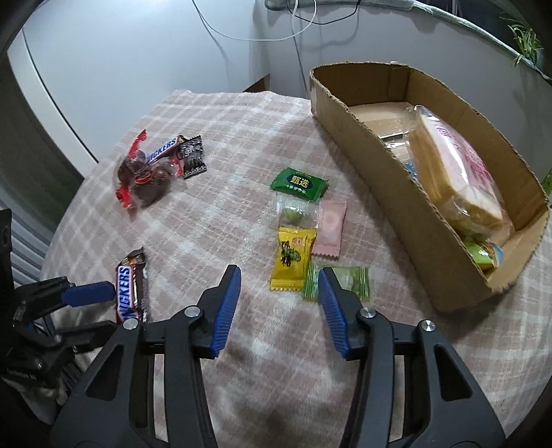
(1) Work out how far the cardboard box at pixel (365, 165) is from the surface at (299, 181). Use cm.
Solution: 6
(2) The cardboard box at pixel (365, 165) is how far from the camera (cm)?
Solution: 15
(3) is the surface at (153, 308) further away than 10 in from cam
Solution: No.
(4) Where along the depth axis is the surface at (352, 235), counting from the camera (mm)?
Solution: 153
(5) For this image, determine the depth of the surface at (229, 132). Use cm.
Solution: 24
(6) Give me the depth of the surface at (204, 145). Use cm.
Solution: 24
